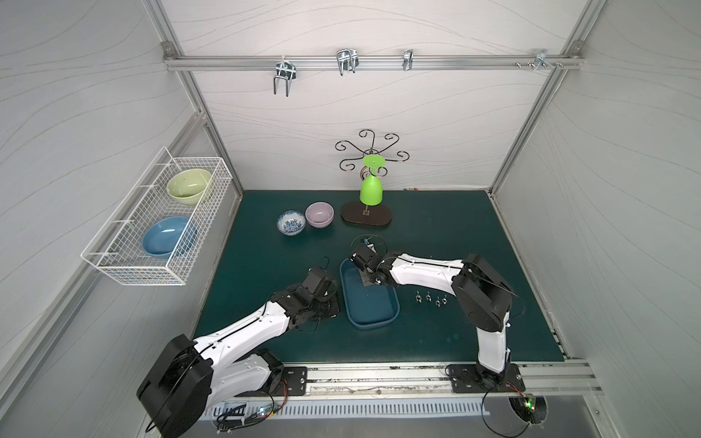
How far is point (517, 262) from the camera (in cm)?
100.6
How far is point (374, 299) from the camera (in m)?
0.901
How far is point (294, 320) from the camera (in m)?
0.598
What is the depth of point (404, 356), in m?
0.799
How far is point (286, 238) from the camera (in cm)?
107.3
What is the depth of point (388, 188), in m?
1.269
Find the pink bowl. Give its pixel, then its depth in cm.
(320, 214), 110.5 cm
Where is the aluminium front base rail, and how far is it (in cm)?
(435, 378), 77.1 cm
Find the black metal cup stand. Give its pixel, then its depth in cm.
(355, 212), 112.6 cm
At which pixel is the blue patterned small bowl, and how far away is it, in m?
(292, 222), 1.107 m
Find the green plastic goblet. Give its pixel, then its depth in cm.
(371, 191), 94.2 cm
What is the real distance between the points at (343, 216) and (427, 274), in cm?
60.9
